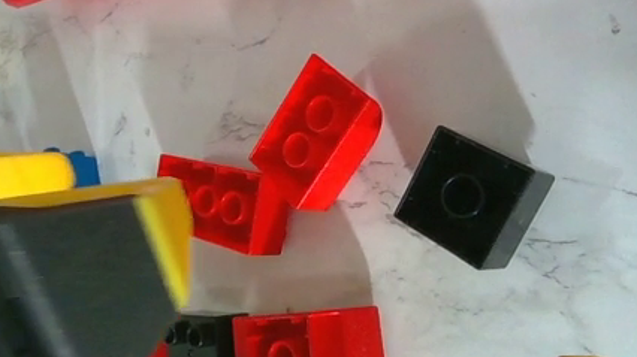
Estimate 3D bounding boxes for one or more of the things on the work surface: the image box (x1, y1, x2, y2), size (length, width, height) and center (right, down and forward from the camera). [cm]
black toy block: [395, 127, 555, 269]; [3.3, 3.1, 2.5]; [4.8, 0.6, 18.3] cm
red toy block: [250, 55, 383, 211]; [4.7, 3.5, 2.3]; [0.3, -1.5, 21.9] cm

